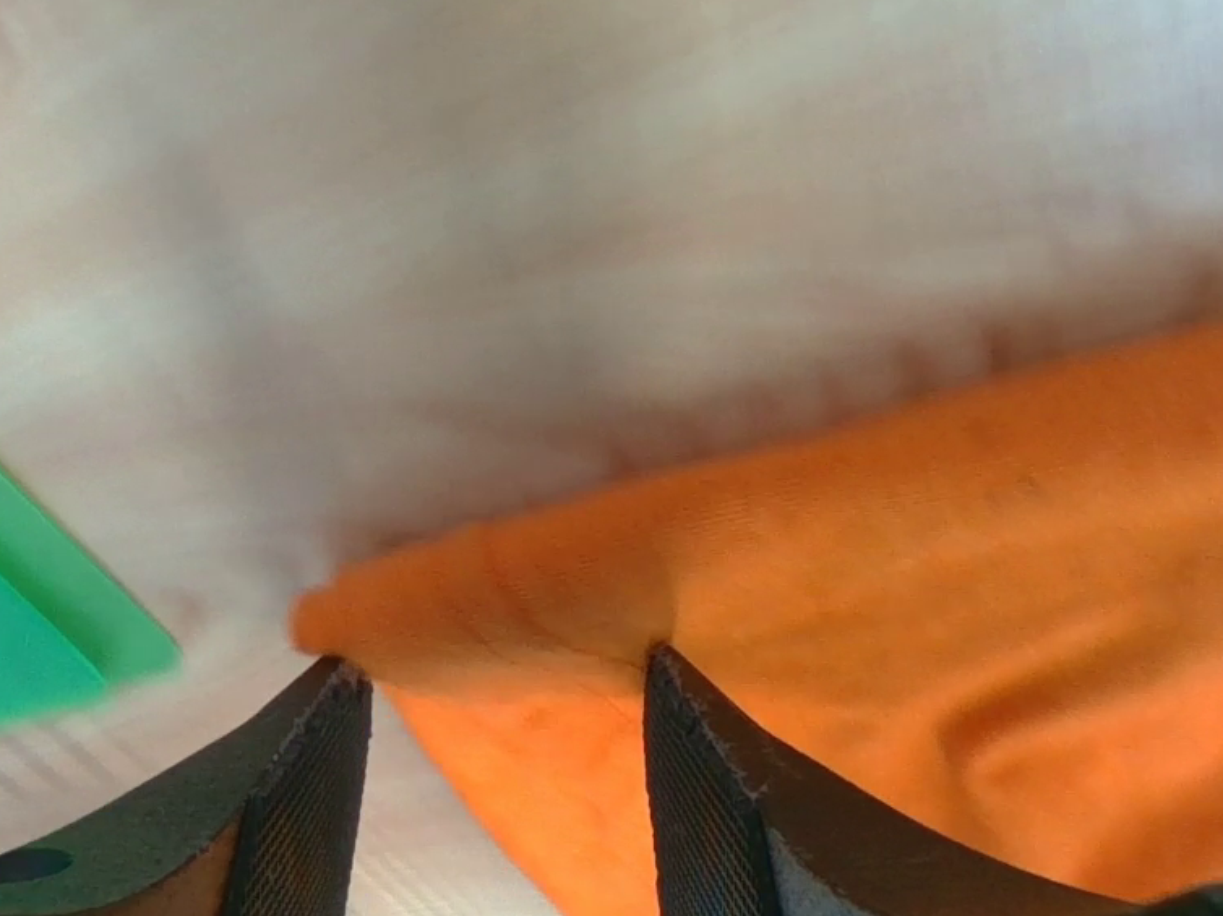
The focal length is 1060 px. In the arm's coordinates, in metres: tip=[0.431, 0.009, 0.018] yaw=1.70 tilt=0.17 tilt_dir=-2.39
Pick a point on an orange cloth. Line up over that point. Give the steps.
Orange cloth: at (1118, 600)
Spot straight below the gripper: (504, 659)
Offset right in the image ≈ 0.077 m
Offset up in the image ≈ 0.020 m
Image right, in the arm's axes = (cos(yaw), sin(yaw)) = (cos(1.70), sin(1.70)) = (-0.129, 0.992)
Image up, in the arm's axes = (-sin(yaw), cos(yaw)) = (-0.992, -0.129)
Move = offset right × image right + offset up × image up = 0.077 × (-0.129, 0.992) + 0.020 × (-0.992, -0.129) = (-0.030, 0.074) m
Goal = tip + move = (0.431, 0.009) + (-0.030, 0.074) = (0.401, 0.083) m
Distance to move = √((-0.030)² + 0.074²) = 0.080 m
Already lined up (within 0.02 m)? 0.080 ≥ 0.02, so no
